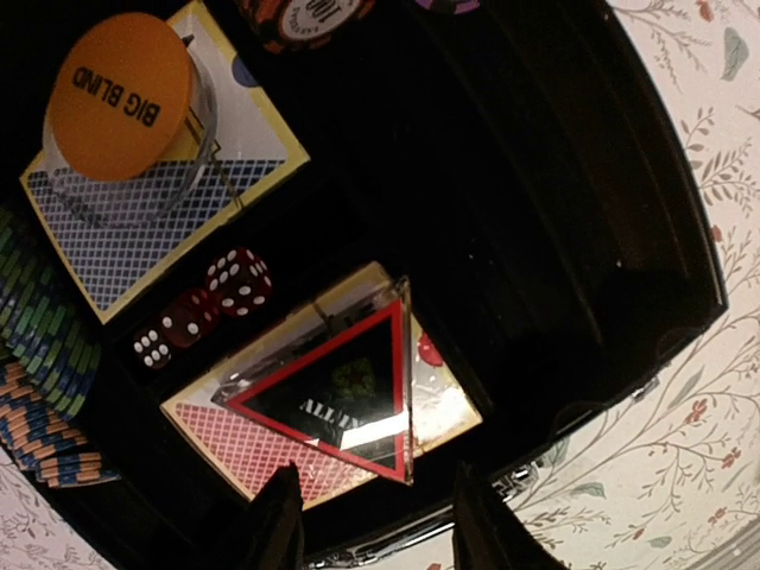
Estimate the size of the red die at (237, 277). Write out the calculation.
Real span ≈ 1.8 cm
Edges: (223, 256), (256, 306)
Span in pixels = √((256 - 223)² + (306 - 256)²) = 60 px
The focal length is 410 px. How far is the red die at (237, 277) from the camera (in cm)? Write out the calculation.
Distance from the camera = focal length · real span / span in pixels = 410 · 1.8 / 60 = 12.3 cm
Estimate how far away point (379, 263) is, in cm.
11.4
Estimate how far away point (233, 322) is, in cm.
12.1
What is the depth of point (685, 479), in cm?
17.2
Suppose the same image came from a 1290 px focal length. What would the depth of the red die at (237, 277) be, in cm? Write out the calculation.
Distance from the camera = focal length · real span / span in pixels = 1290 · 1.8 / 60 = 38.7 cm
